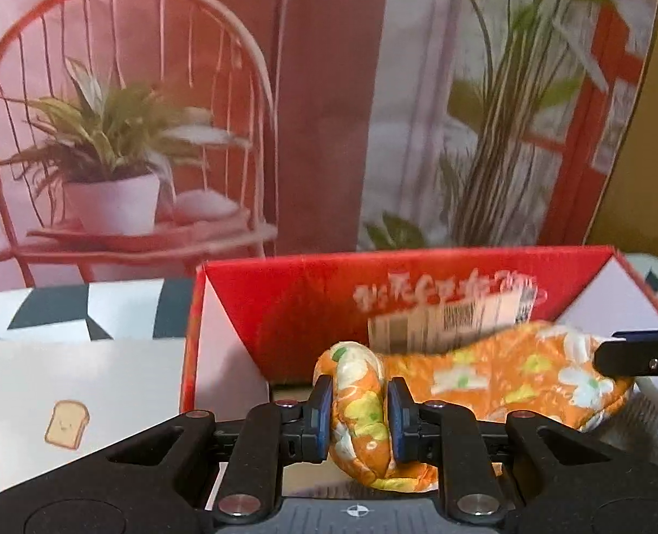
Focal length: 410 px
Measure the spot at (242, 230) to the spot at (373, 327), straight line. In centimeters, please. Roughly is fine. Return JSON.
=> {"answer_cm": 30}
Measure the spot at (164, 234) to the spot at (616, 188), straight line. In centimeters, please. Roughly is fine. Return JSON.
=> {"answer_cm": 66}
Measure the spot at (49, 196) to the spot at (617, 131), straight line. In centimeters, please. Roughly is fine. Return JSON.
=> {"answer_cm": 78}
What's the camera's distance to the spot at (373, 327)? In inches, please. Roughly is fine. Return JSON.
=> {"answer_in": 10}
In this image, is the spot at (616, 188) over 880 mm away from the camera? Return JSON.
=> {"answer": false}
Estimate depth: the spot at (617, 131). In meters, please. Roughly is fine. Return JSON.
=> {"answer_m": 0.45}
